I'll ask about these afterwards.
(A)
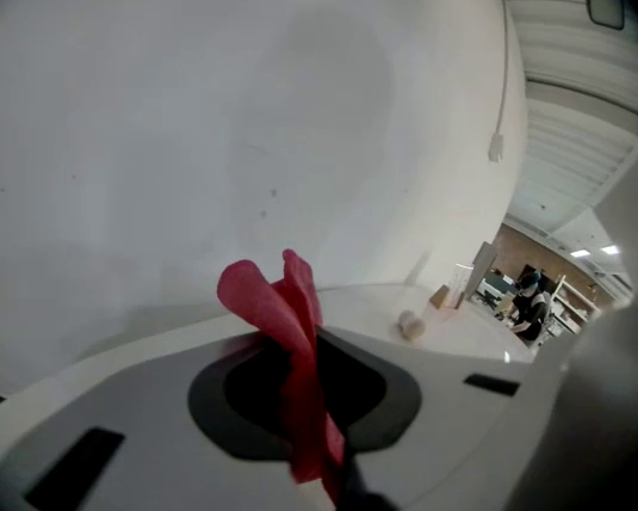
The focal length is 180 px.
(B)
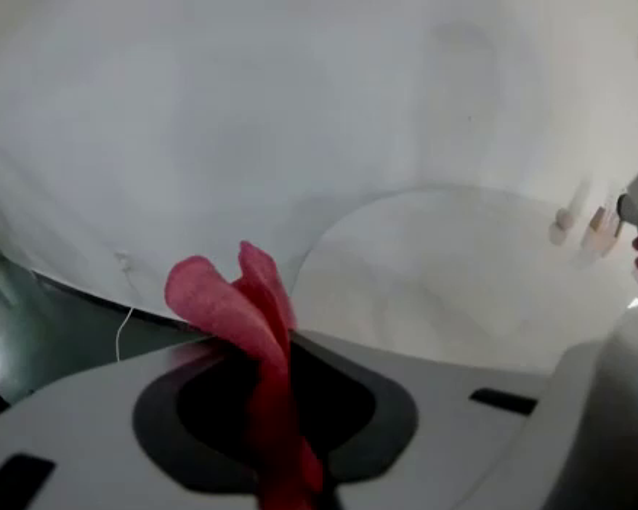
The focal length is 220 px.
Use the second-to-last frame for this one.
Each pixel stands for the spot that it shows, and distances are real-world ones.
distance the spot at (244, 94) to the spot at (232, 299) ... 16.3 cm.
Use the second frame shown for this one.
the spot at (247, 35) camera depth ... 24.7 cm.
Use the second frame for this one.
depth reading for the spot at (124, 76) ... 24.0 cm.
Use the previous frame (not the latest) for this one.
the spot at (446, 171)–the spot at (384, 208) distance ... 21.6 cm.
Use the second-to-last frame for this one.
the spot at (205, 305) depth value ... 19.6 cm.
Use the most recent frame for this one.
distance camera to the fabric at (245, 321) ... 9.4 cm.
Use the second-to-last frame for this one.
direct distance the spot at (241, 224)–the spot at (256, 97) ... 12.3 cm.
